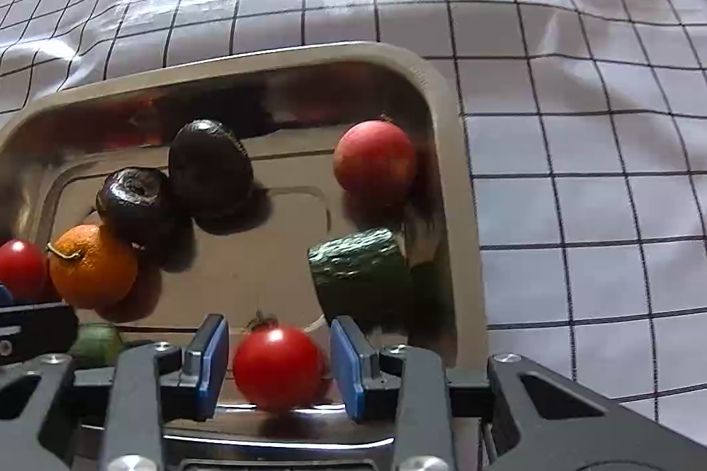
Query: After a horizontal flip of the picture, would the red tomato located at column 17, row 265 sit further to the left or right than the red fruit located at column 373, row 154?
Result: right
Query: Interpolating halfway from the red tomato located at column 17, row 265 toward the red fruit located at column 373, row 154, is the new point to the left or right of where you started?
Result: right
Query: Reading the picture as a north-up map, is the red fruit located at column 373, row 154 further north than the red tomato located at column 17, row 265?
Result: yes
